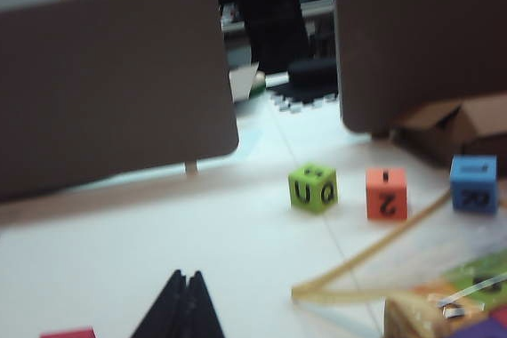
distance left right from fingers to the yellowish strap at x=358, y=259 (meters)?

Should be 0.157 m right.

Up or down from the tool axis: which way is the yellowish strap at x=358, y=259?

You'd move down.

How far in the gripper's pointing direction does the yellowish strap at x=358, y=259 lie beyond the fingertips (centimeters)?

Close to 27.0 cm.

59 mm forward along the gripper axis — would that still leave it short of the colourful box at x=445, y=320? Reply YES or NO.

YES

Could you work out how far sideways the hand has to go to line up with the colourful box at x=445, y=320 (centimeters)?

Probably 16.8 cm right.

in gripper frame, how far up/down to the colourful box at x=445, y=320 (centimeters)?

Move 19.5 cm down.

